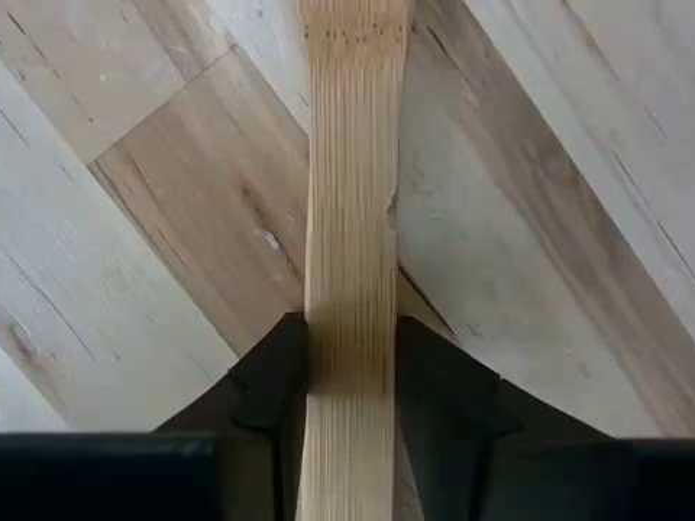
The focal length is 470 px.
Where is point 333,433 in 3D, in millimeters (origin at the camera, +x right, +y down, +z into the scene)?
(-3, 36, 97)

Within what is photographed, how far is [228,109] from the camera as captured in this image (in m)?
0.086

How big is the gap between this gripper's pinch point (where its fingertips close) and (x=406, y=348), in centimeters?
2.1

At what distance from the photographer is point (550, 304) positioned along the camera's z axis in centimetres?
9.5

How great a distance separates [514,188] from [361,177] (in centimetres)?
2.9

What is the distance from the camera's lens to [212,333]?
8.4 centimetres

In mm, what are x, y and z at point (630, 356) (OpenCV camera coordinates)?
(57, 20, 99)

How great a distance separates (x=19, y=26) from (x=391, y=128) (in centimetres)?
6.9

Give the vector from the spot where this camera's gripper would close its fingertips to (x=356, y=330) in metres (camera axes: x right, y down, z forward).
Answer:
(0.000, -0.006, -0.015)

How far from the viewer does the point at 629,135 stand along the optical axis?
0.091 metres

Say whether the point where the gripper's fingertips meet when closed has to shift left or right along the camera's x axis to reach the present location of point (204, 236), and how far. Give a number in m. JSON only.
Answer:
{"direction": "left", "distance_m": 0.029}

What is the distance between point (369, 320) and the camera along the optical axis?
95 millimetres

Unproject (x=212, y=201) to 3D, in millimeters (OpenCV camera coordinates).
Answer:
(-26, -11, 87)

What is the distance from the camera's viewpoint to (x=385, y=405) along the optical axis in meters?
0.097

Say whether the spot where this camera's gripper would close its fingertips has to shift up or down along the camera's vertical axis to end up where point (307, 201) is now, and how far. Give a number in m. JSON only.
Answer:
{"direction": "up", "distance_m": 0.031}

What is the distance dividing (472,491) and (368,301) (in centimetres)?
3.9

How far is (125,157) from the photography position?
3.27 inches

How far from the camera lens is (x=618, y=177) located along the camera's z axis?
92mm

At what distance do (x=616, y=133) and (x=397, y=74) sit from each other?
0.042m

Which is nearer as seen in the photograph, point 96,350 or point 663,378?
point 96,350

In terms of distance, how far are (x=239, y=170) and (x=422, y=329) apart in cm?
4.8

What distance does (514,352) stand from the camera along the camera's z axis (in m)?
0.096

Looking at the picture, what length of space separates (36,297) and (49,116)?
3.3cm

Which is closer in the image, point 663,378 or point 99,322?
point 99,322
